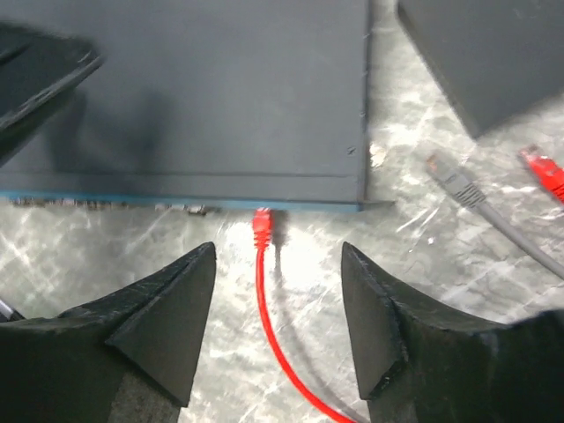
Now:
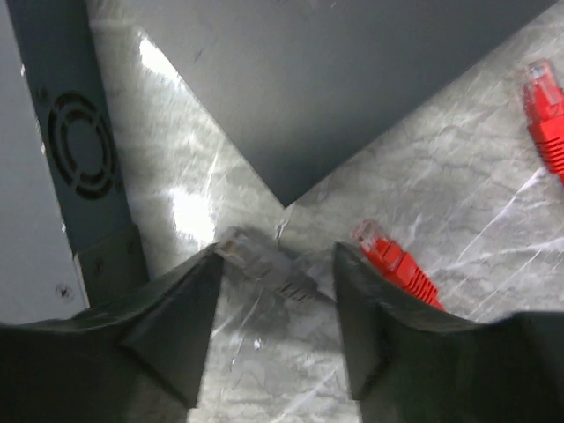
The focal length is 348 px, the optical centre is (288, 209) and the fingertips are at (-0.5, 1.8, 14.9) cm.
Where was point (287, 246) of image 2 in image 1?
[467, 172]
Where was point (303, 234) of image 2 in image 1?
[479, 166]
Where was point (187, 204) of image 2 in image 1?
[404, 136]
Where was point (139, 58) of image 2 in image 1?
[395, 49]
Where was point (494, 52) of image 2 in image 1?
out of view
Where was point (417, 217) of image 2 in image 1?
out of view
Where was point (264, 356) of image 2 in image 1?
[434, 251]
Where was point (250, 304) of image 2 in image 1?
[432, 210]
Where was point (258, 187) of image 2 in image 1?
[454, 131]
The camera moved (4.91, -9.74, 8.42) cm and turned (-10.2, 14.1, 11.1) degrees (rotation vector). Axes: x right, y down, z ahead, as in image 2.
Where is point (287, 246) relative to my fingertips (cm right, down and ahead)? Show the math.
In image 1: (467, 172)
Lens distortion: small
Without the rotation = (467, 172) rotated by (10.2, -14.1, -11.1) degrees = (359, 89)
Disparity in y = 89 - 246 = -157 px
Pixels from centre = 89 - 209 = -120 px
Depth = (focal length · move down - pixels from centre · move ahead) / disparity = (348 · (-9.74) - (-120) · 8.42) / (-157) = (-3389.52 - (-1010.4)) / (-157) = -2379.12 / (-157) = 15.2 cm
Right of the camera = (x - centre x) · depth / focal length = (287 - 288) · 15.2 / 348 = 0.0 cm
Down from the camera = (y - centre y) · depth / focal length = (246 - 209) · 15.2 / 348 = 1.6 cm
Offset = (right, down, depth) - fingertips = (0.0, 1.6, 15.2) - (-0.5, 1.8, 14.9) = (0.5, -0.2, 0.3) cm
Is that point where the fingertips would close? yes
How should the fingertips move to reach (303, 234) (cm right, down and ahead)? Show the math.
In image 1: (479, 166)
Lens distortion: small
Without the rotation = (479, 166) rotated by (10.2, -14.1, -11.1) degrees = (369, 81)
Disparity in y = 81 - 234 = -153 px
Pixels from centre = 81 - 209 = -128 px
Depth = (focal length · move down - pixels from centre · move ahead) / disparity = (348 · (-9.74) - (-128) · 8.42) / (-153) = (-3389.52 - (-1077.76)) / (-153) = -2311.76 / (-153) = 15.1 cm
Right of the camera = (x - centre x) · depth / focal length = (303 - 288) · 15.1 / 348 = 0.7 cm
Down from the camera = (y - centre y) · depth / focal length = (234 - 209) · 15.1 / 348 = 1.1 cm
Offset = (right, down, depth) - fingertips = (0.7, 1.1, 15.1) - (-0.5, 1.8, 14.9) = (1.2, -0.7, 0.2) cm
Is that point where the fingertips would close? maybe
